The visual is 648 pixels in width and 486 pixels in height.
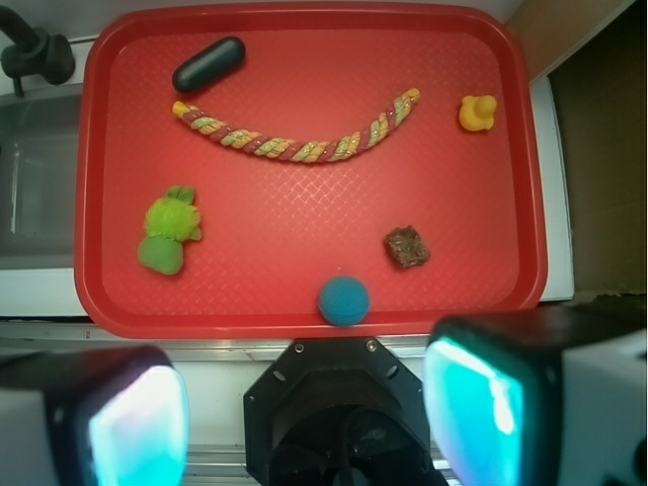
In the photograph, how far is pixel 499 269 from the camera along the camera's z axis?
293 millimetres

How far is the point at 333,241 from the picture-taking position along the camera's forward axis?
11.63 inches

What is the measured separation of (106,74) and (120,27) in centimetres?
4.5

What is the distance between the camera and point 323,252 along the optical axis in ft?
0.967

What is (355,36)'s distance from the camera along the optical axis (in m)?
0.311

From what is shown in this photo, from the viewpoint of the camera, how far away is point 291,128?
0.303 meters

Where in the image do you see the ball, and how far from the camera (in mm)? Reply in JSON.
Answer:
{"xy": [343, 302], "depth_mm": 269}

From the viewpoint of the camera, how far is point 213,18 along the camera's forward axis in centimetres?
29.5

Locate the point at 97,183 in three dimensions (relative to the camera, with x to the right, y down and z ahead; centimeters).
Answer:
(-18.9, -5.8, 29.2)

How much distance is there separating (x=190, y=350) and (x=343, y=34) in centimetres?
32.6

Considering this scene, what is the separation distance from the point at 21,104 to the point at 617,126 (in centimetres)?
55.1

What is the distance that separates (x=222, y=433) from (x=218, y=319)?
0.340 feet

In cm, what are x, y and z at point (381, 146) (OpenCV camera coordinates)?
(6.7, -9.3, 30.3)

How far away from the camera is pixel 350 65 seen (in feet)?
1.012

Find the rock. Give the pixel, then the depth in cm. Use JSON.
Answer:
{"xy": [408, 248], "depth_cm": 28.5}

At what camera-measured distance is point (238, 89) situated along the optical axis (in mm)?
305
